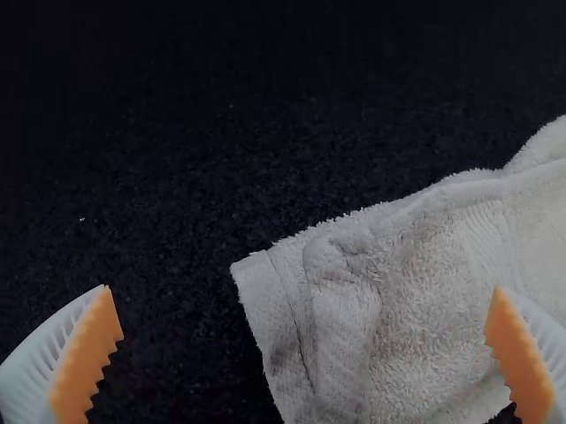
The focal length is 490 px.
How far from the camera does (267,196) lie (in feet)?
0.655

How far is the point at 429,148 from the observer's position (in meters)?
0.220

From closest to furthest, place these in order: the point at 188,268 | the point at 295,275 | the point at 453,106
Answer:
the point at 295,275 → the point at 188,268 → the point at 453,106

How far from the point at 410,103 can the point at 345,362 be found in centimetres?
15.8

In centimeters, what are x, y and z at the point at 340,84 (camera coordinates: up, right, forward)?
(6.8, 1.6, 23.4)

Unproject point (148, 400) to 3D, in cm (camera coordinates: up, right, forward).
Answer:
(-6.5, -5.8, 15.6)

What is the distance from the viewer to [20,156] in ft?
0.646

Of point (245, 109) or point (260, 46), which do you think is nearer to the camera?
point (245, 109)

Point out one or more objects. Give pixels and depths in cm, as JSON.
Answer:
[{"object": "towel", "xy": [424, 292], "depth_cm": 13.0}]

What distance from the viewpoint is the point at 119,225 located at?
0.613 ft

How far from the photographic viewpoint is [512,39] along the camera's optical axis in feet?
0.901

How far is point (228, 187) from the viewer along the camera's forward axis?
0.656 ft

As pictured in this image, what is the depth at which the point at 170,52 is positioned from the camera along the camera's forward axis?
0.771 feet

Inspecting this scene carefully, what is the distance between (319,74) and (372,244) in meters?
0.143

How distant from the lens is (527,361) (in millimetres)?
86

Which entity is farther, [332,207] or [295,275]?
[332,207]

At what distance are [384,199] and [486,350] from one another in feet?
0.284

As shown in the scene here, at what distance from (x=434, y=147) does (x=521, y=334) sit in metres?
0.143
